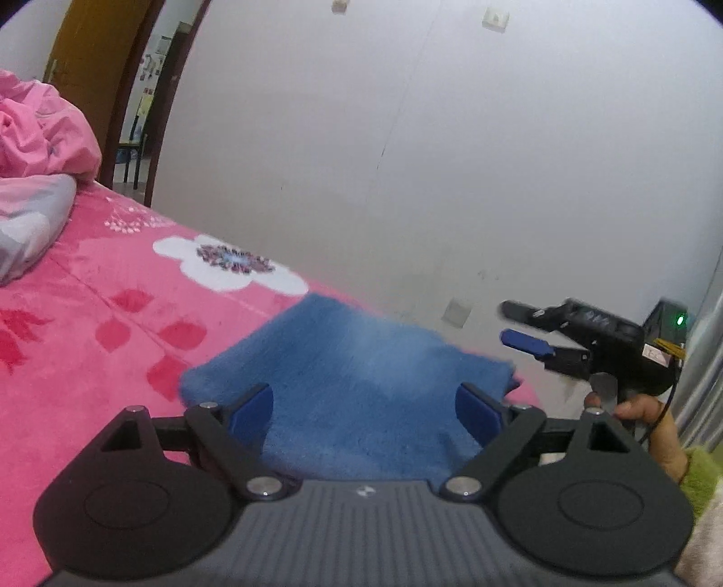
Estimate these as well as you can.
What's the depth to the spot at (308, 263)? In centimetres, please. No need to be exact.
122 centimetres
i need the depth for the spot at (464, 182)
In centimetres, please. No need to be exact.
96 centimetres
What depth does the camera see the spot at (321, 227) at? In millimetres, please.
1162 millimetres
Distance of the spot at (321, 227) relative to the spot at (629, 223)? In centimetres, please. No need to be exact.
110 centimetres
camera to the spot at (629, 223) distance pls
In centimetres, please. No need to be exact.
81 centimetres
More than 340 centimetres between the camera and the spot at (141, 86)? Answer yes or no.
No
